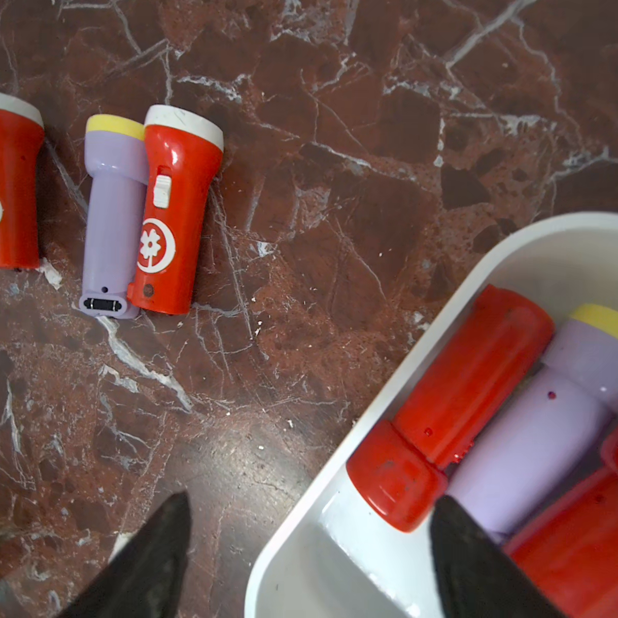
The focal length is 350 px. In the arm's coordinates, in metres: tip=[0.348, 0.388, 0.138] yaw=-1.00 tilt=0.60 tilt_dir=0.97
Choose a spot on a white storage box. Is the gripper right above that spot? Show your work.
White storage box: at (337, 565)
Going straight down, the gripper lands at: (343, 448)
Gap right in the picture ≈ -0.014 m
Gap up in the picture ≈ -0.084 m
Picture right, in the arm's axes = (cos(yaw), sin(yaw)) = (cos(-1.00), sin(-1.00)) = (0.540, -0.841)
Picture up, in the arm's axes = (-sin(yaw), cos(yaw)) = (0.841, 0.540)
Move = gap right × picture right + gap up × picture up = -0.014 × (0.540, -0.841) + (-0.084) × (0.841, 0.540) = (-0.078, -0.034) m
Target = tip + move = (0.348, 0.388) + (-0.078, -0.034) = (0.270, 0.354) m
Distance to move = √((-0.078)² + (-0.034)²) = 0.085 m
Lined up (within 0.02 m)? 0.085 ≥ 0.02, so no
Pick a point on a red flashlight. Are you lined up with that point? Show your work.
Red flashlight: at (1, 121)
Going straight down, the gripper lands at: (343, 448)
Gap right in the picture ≈ -0.250 m
Gap up in the picture ≈ 0.188 m
Picture right, in the arm's axes = (cos(yaw), sin(yaw)) = (cos(-1.00), sin(-1.00)) = (0.540, -0.841)
Picture up, in the arm's axes = (-sin(yaw), cos(yaw)) = (0.841, 0.540)
Move = gap right × picture right + gap up × picture up = -0.250 × (0.540, -0.841) + 0.188 × (0.841, 0.540) = (0.023, 0.312) m
Target = tip + move = (0.348, 0.388) + (0.023, 0.312) = (0.371, 0.700) m
Distance to move = √(0.023² + 0.312²) = 0.313 m
Lined up (within 0.02 m)? 0.313 ≥ 0.02, so no
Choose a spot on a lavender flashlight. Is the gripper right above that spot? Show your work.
Lavender flashlight: at (118, 168)
Going straight down, the gripper lands at: (343, 448)
Gap right in the picture ≈ -0.149 m
Gap up in the picture ≈ 0.144 m
Picture right, in the arm's axes = (cos(yaw), sin(yaw)) = (cos(-1.00), sin(-1.00)) = (0.540, -0.841)
Picture up, in the arm's axes = (-sin(yaw), cos(yaw)) = (0.841, 0.540)
Move = gap right × picture right + gap up × picture up = -0.149 × (0.540, -0.841) + 0.144 × (0.841, 0.540) = (0.041, 0.203) m
Target = tip + move = (0.348, 0.388) + (0.041, 0.203) = (0.389, 0.591) m
Distance to move = √(0.041² + 0.203²) = 0.207 m
Lined up (within 0.02 m)? 0.207 ≥ 0.02, so no
